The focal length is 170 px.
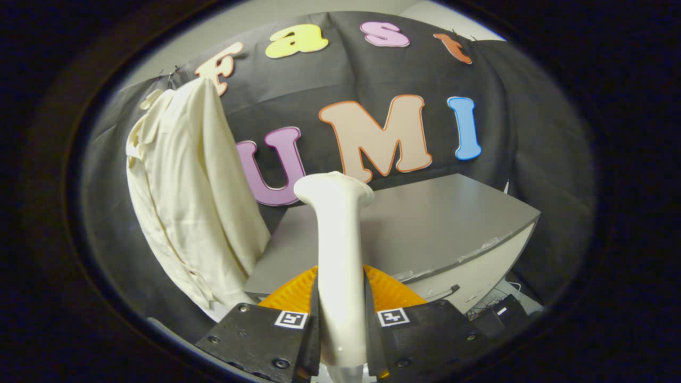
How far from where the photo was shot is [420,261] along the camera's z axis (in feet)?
0.647

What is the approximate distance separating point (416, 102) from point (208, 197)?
667mm

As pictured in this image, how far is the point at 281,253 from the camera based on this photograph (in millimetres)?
278

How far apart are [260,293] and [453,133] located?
0.786 m

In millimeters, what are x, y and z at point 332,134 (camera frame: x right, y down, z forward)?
(-40, -238, 533)

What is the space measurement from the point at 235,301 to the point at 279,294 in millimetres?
295

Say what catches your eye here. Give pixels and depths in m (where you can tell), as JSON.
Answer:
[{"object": "pale cream shirt", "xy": [186, 197]}, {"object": "grey desk", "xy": [441, 223], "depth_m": 0.263}, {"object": "cream-white garment steamer", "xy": [338, 249], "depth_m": 0.134}, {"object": "black cloth wall", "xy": [531, 159]}]

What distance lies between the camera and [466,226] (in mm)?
235

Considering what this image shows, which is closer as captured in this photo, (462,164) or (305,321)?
(305,321)

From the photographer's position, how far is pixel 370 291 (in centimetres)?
9.5

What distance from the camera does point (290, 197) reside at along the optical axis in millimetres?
643

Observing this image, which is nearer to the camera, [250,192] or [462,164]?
[250,192]

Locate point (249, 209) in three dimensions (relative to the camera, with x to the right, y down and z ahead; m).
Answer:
(-0.177, 0.024, 0.287)

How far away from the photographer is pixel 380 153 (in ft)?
1.869

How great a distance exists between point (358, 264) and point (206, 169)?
10.40 inches

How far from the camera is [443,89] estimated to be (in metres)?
0.464

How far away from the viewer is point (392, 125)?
1.728 ft

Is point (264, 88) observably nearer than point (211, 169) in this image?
No
